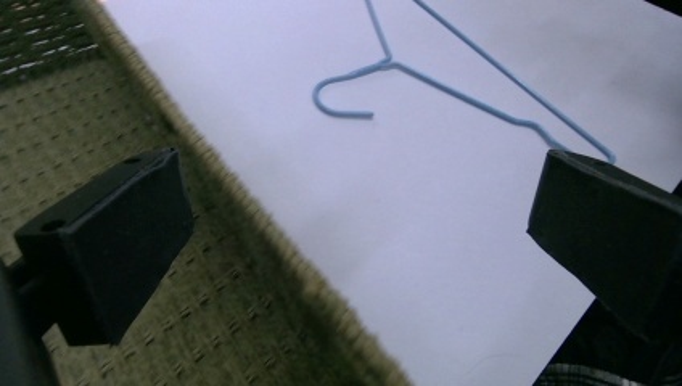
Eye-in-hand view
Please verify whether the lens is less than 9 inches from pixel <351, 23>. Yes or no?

No

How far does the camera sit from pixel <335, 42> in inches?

14.2

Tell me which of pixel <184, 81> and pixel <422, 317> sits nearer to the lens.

pixel <422, 317>

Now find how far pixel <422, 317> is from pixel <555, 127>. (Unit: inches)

9.1

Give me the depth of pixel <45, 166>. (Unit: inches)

9.7

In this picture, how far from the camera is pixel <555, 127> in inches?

12.7

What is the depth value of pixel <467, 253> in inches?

9.6

